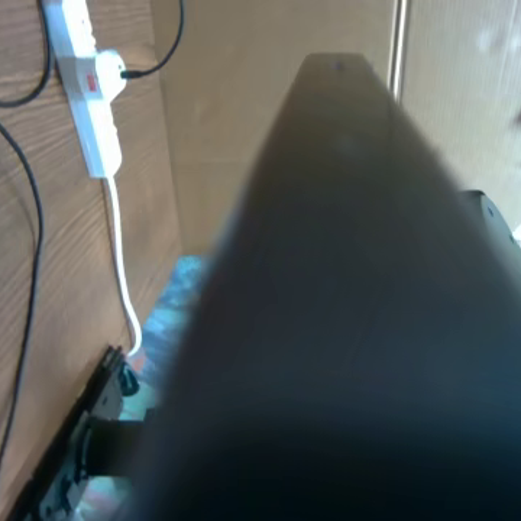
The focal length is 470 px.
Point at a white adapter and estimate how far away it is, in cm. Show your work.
Location: (89, 67)
Edges: (66, 93), (120, 77)
Apparent size = sqrt((120 - 66)^2 + (93 - 77)^2) = 56 px
Real size ≈ 6.4 cm
Distance = focal length * real size / apparent size = 470 * 6.4 / 56 = 53.7 cm
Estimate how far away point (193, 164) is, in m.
0.95
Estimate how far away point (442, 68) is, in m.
0.84
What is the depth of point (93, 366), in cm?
61.5
